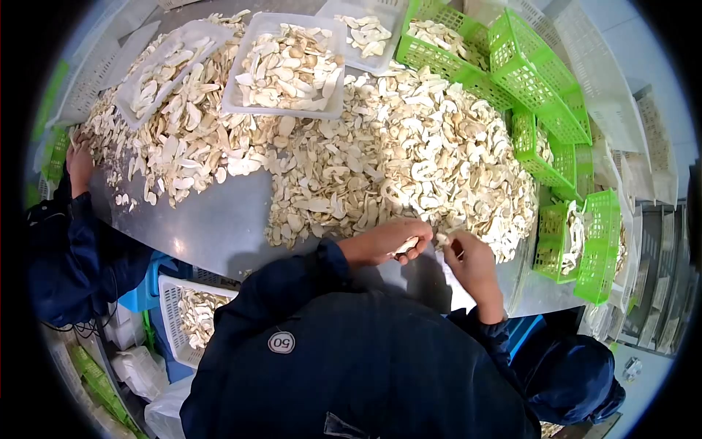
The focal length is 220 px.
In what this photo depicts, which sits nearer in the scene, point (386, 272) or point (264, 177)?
point (264, 177)

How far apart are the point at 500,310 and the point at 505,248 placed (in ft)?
0.731

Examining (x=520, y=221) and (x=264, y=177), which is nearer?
(x=264, y=177)

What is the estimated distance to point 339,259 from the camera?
318mm

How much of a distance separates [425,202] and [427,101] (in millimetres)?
213

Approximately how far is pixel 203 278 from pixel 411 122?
1058 mm

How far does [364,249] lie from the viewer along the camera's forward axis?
327mm

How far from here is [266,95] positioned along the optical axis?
0.962 feet

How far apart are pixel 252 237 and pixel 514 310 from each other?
2.184 feet

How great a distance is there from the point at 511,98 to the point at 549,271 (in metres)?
0.452

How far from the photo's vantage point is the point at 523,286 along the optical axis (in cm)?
48.4

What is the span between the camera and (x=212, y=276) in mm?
889

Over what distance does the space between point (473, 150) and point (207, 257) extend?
56.8 centimetres

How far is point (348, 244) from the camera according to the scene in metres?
0.326

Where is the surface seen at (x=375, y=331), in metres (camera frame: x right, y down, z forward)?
(0.014, 0.123, 0.219)

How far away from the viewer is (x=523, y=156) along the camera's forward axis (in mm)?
420

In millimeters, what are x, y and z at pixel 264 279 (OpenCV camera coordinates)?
(-146, 92, 300)

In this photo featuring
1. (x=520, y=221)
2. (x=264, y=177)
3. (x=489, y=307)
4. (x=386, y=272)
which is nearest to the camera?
(x=489, y=307)

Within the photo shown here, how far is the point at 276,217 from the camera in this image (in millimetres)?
370

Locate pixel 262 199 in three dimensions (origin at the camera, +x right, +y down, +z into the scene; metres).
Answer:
(-0.177, -0.030, 0.365)

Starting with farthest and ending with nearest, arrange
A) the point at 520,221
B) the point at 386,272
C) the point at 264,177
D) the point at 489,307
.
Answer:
the point at 520,221
the point at 386,272
the point at 264,177
the point at 489,307

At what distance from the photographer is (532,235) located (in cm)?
49.2
